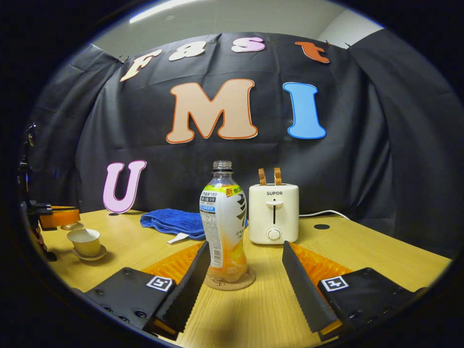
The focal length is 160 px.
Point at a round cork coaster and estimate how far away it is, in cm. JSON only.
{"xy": [226, 286], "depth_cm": 16.8}
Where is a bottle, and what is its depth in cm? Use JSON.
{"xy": [222, 197], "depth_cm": 16.3}
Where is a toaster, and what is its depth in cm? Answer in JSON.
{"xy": [271, 198], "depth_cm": 30.5}
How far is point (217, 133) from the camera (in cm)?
49.3
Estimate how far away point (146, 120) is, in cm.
50.5
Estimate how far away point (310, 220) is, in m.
0.48
